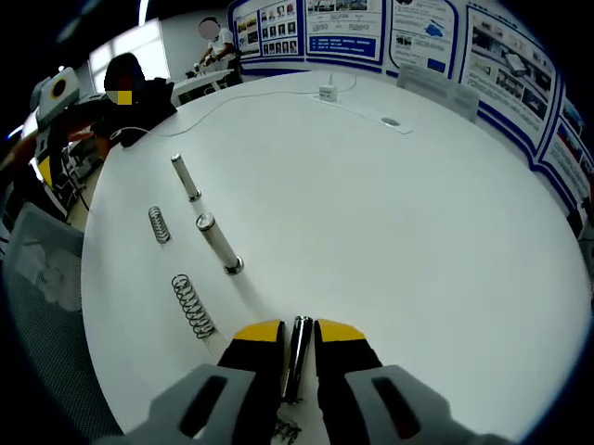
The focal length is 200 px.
pixel (148, 230) camera distance = 0.173 m
sensor-to-pixel (366, 189) distance = 0.197 m
proximity winner pixel (228, 387) vs pixel (181, 276) = Pixel (228, 387)
